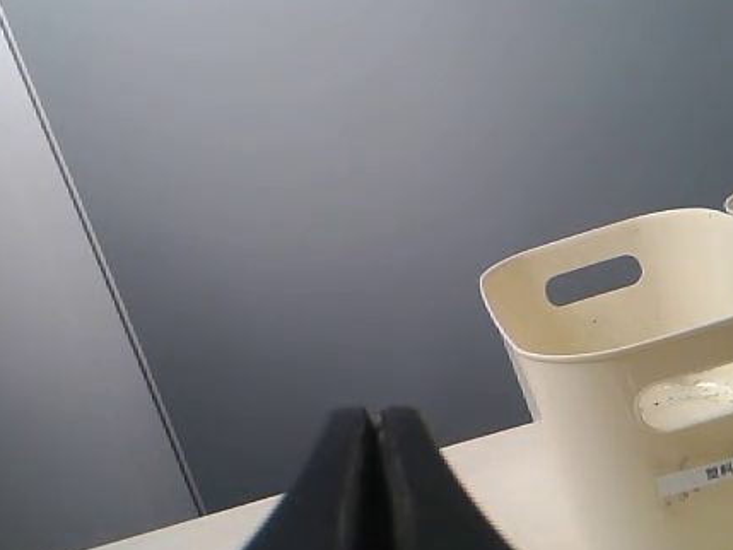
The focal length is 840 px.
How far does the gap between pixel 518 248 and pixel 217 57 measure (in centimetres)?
37.8

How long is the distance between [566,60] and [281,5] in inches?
11.67

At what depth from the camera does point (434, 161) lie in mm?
888

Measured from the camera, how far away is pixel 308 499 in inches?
3.77

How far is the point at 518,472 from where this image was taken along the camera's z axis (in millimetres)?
674

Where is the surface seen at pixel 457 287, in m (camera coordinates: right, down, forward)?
(0.100, 0.014, 0.927)

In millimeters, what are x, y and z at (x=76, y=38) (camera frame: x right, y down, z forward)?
(-301, -246, 868)

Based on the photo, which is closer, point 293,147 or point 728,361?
point 728,361

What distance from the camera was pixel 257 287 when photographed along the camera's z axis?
0.94 m

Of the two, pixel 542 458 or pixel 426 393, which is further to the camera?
pixel 426 393

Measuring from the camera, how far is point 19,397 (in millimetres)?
994

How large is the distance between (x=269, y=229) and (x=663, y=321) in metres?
0.43

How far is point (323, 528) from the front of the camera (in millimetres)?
89

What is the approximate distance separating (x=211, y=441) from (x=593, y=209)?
0.51m

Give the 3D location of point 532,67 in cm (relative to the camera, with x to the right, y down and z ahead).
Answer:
(17.0, -21.3, 86.0)

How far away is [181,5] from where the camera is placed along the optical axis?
33.63 inches

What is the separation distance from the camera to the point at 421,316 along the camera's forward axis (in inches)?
36.92

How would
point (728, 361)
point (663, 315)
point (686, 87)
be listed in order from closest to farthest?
point (728, 361)
point (663, 315)
point (686, 87)

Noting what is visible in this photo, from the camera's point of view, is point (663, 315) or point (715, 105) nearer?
point (663, 315)

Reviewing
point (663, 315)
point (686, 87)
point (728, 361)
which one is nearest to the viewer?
point (728, 361)

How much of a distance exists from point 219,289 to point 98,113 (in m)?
0.23

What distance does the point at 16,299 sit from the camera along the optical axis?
962 mm

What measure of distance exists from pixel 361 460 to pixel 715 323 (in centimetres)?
38.9
